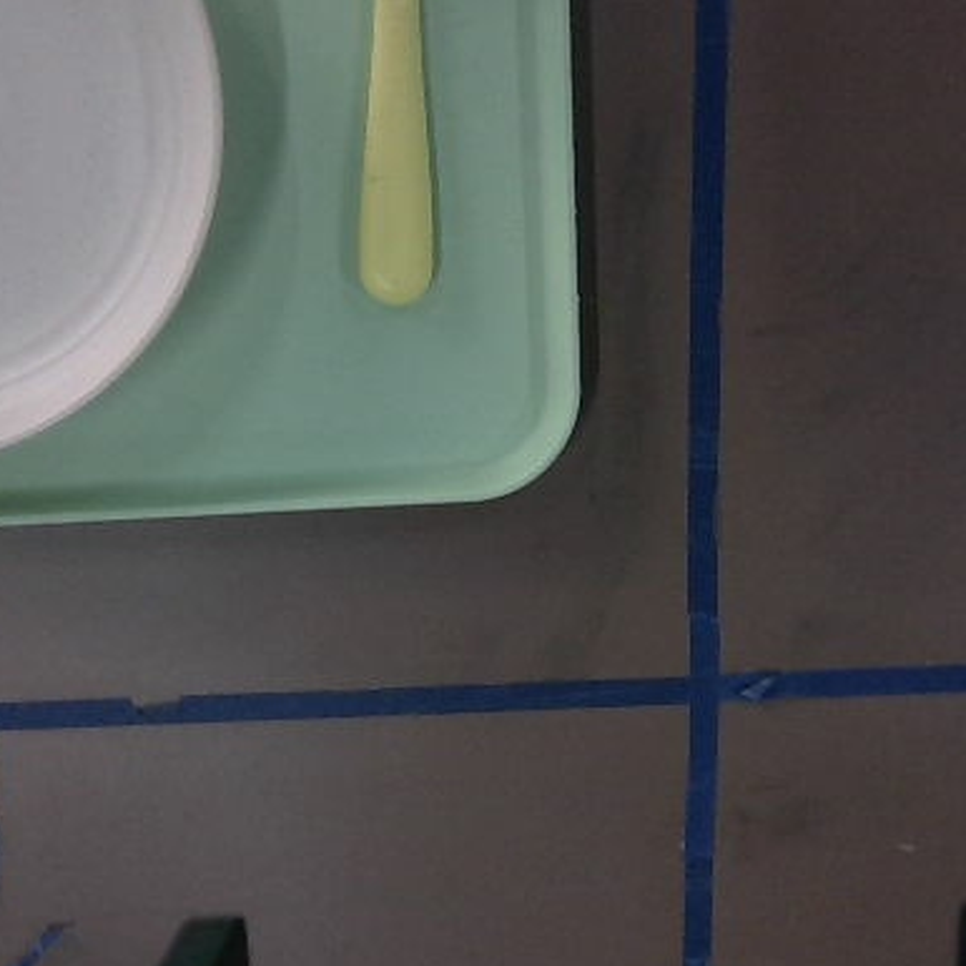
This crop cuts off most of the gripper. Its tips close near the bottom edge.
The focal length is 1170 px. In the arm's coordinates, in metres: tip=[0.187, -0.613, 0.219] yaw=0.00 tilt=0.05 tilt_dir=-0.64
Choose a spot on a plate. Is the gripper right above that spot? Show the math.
Plate: at (43, 76)
Going straight down, the gripper lands at: (526, 606)
Offset right in the picture: about -0.136 m
Offset up in the picture: about 0.164 m
Picture right, in the arm's axes = (cos(yaw), sin(yaw)) = (cos(0.00), sin(0.00)) = (1.000, 0.000)
Picture up, in the arm's axes = (-sin(yaw), cos(yaw)) = (0.000, 1.000)
Move = offset right * picture right + offset up * picture up = -0.136 * (1.000, 0.000) + 0.164 * (0.000, 1.000) = (-0.136, 0.164) m
New position = tip + move = (0.187, -0.613) + (-0.136, 0.164) = (0.051, -0.449) m
Distance to move = sqrt((-0.136)^2 + 0.164^2) = 0.213 m
Lined up (within 0.02 m)? 0.213 >= 0.02, so no
